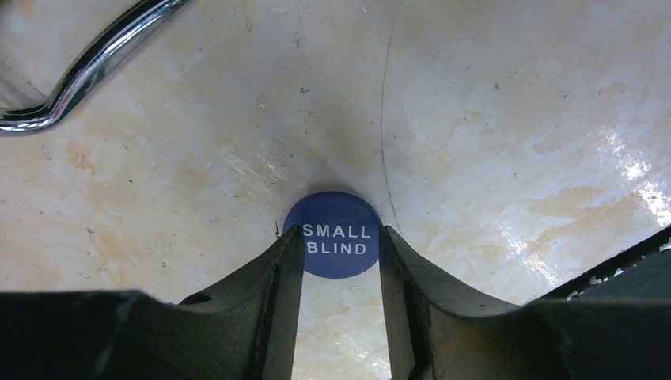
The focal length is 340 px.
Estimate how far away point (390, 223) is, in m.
0.158
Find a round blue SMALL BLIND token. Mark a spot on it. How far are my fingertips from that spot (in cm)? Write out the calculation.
Where the fingertips would meet: at (341, 234), depth ~ 14.9 cm
Round blue SMALL BLIND token: at (336, 218), depth ~ 14.9 cm
Forward = object depth - fingertip depth = 14.9 - 14.9 = 0.0 cm
Right of the fingertips ~ -0.2 cm
Down from the fingertips ~ -0.7 cm
Distance = sqrt(forward**2 + right**2 + down**2) = sqrt(0.0**2 + (-0.2)**2 + (-0.7)**2) = 0.7 cm
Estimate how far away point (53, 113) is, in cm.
13.1
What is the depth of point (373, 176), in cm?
14.7
